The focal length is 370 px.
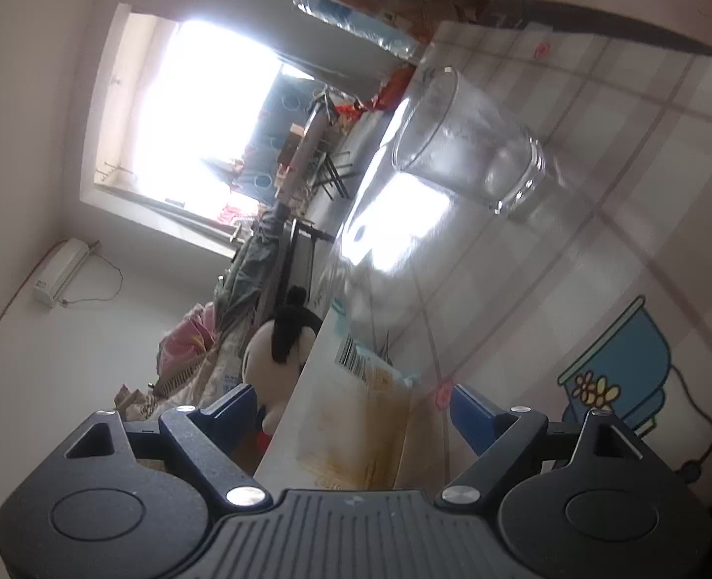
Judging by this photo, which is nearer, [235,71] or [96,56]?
[96,56]

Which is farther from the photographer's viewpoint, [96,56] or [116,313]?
[116,313]

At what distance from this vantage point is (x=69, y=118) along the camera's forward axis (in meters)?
2.265

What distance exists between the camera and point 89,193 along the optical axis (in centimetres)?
294.0

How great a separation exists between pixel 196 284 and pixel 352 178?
6.558ft

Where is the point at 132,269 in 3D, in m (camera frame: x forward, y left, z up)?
(3.347, 2.341, 0.228)

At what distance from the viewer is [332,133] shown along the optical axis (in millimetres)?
3469

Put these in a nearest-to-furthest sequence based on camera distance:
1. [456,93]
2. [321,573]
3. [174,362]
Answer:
1. [321,573]
2. [456,93]
3. [174,362]

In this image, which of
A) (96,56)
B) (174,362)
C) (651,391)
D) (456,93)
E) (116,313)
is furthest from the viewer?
(116,313)

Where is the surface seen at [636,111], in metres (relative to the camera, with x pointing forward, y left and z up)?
(0.132, -0.144, 0.094)

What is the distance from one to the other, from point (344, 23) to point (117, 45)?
8.425 ft

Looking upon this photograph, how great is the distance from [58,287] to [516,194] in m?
3.737

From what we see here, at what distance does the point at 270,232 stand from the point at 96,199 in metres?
2.794

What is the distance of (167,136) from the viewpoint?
3389mm

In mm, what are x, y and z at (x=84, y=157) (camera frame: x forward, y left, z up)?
(2560, 2513, 1249)

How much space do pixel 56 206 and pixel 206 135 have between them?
1.789 metres

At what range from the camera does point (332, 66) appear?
232.6cm

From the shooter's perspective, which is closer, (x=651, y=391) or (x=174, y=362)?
(x=651, y=391)

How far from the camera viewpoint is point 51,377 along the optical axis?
2193mm

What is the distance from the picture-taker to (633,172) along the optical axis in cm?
12.9

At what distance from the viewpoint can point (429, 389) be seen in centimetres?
23.4

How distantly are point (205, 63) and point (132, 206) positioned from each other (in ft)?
5.354

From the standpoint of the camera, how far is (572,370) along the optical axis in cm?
13.1
